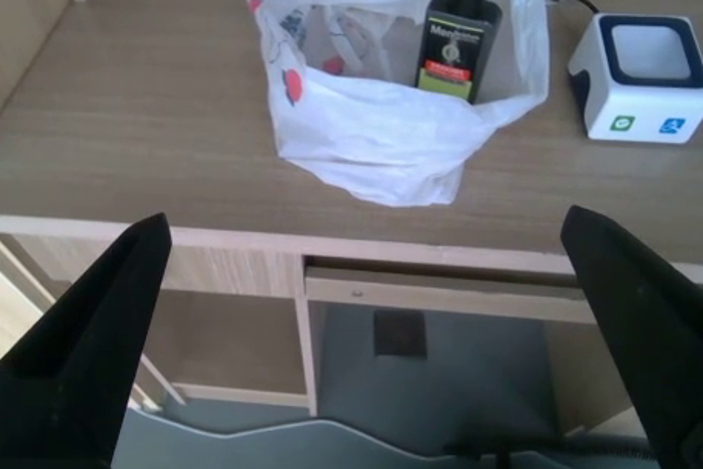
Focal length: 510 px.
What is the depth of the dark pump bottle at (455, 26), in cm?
42.6
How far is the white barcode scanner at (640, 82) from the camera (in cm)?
48.5
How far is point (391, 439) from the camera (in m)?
0.996
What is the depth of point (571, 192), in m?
0.445
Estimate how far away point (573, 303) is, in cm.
50.7
